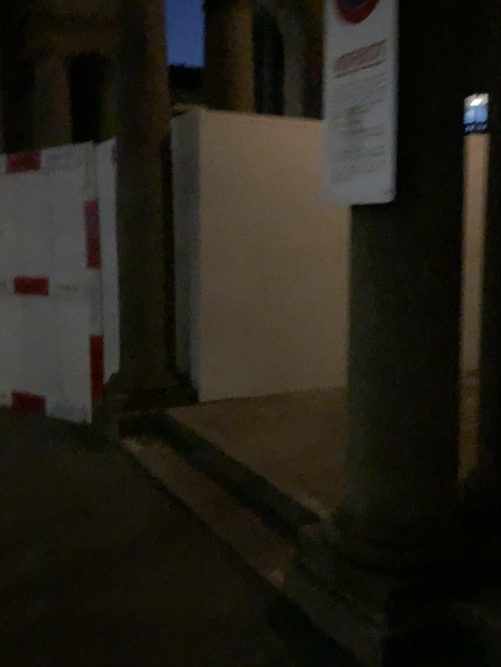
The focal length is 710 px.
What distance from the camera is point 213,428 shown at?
187 inches

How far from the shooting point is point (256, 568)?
10.3 ft

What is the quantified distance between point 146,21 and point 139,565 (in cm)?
358

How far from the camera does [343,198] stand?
8.09 ft

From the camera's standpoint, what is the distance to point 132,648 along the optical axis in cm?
260

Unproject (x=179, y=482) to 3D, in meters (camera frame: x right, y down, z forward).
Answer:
(-0.41, 0.85, 4.17)

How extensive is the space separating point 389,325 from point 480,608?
101cm

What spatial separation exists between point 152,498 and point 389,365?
1.98 meters

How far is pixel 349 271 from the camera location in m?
2.53

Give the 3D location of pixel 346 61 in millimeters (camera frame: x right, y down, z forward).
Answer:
(334, -949, 2427)

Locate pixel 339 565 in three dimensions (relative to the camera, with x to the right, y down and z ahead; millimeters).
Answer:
(325, 841, 2623)

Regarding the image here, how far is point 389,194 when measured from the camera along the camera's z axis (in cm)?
234

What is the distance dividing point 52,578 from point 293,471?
131 centimetres

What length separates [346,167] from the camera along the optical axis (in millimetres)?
2436

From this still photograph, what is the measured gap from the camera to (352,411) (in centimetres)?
258

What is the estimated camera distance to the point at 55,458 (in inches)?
184
